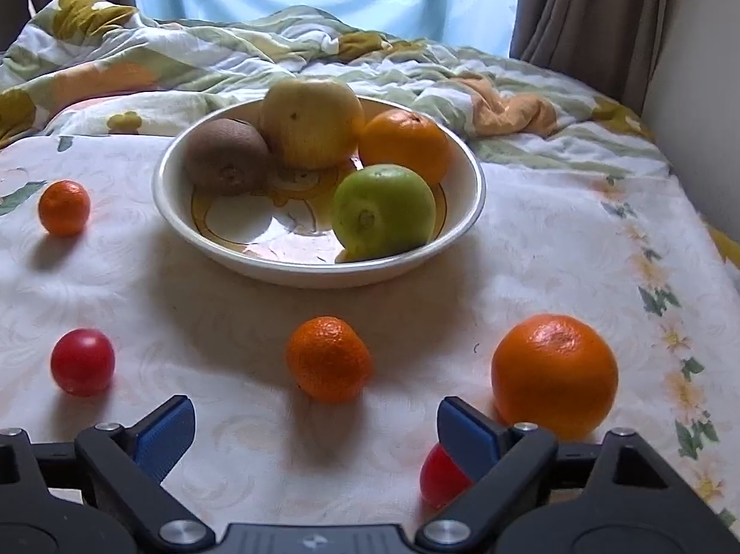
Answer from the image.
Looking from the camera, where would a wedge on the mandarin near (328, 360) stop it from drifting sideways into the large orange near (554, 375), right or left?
right
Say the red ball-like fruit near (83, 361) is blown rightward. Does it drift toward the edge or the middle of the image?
the middle
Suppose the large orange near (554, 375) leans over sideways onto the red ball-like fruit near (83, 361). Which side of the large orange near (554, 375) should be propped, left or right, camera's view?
left
